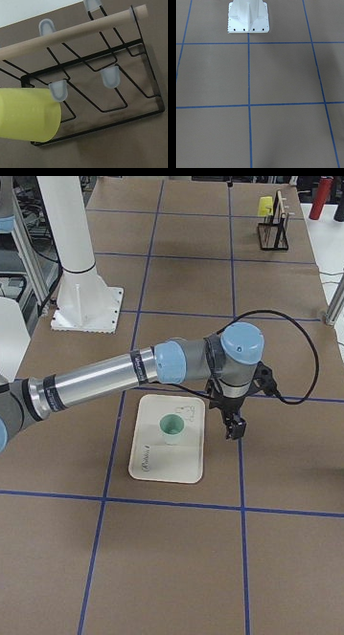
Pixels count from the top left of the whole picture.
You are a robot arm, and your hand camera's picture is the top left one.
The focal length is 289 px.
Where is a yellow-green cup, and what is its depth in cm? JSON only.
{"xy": [20, 114], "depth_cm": 34.4}
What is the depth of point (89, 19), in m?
0.535
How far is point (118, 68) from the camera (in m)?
0.323
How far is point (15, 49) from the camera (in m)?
0.333
